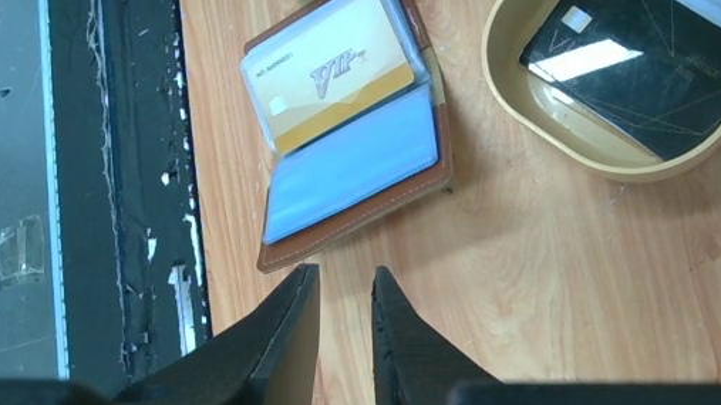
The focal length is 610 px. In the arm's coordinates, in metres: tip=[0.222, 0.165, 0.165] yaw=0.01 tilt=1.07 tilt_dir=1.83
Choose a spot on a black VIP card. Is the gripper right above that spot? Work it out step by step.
Black VIP card: pixel (625, 49)
Spot straight below the gripper: (487, 288)
Gap right in the image ≈ 0.066 m
Gap up in the image ≈ 0.100 m
Image right, in the arm's axes = (cos(yaw), sin(yaw)) = (cos(0.01), sin(0.01)) = (1.000, 0.010)
Image up, in the arm's axes = (-sin(yaw), cos(yaw)) = (-0.010, 1.000)
Move = gap right × image right + gap up × image up = 0.066 × (1.000, 0.010) + 0.100 × (-0.010, 1.000) = (0.065, 0.101) m
Target = tip + move = (0.222, 0.165) + (0.065, 0.101) = (0.287, 0.266) m
Distance to move = √(0.065² + 0.101²) = 0.120 m
Lined up (within 0.02 m)? 0.120 ≥ 0.02, so no
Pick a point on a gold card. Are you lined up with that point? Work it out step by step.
Gold card: pixel (339, 68)
Spot straight below the gripper: (487, 288)
Gap right in the image ≈ -0.071 m
Gap up in the image ≈ 0.112 m
Image right, in the arm's axes = (cos(yaw), sin(yaw)) = (cos(0.01), sin(0.01)) = (1.000, 0.010)
Image up, in the arm's axes = (-sin(yaw), cos(yaw)) = (-0.010, 1.000)
Move = gap right × image right + gap up × image up = -0.071 × (1.000, 0.010) + 0.112 × (-0.010, 1.000) = (-0.072, 0.111) m
Target = tip + move = (0.222, 0.165) + (-0.072, 0.111) = (0.150, 0.276) m
Distance to move = √((-0.072)² + 0.111²) = 0.132 m
Lined up (within 0.02 m)? 0.132 ≥ 0.02, so no
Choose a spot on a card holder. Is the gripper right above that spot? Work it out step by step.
Card holder: pixel (403, 172)
Spot straight below the gripper: (487, 288)
Gap right in the image ≈ -0.024 m
Gap up in the image ≈ 0.048 m
Image right, in the arm's axes = (cos(yaw), sin(yaw)) = (cos(0.01), sin(0.01)) = (1.000, 0.010)
Image up, in the arm's axes = (-sin(yaw), cos(yaw)) = (-0.010, 1.000)
Move = gap right × image right + gap up × image up = -0.024 × (1.000, 0.010) + 0.048 × (-0.010, 1.000) = (-0.024, 0.048) m
Target = tip + move = (0.222, 0.165) + (-0.024, 0.048) = (0.198, 0.213) m
Distance to move = √((-0.024)² + 0.048²) = 0.054 m
Lined up (within 0.02 m)? 0.054 ≥ 0.02, so no
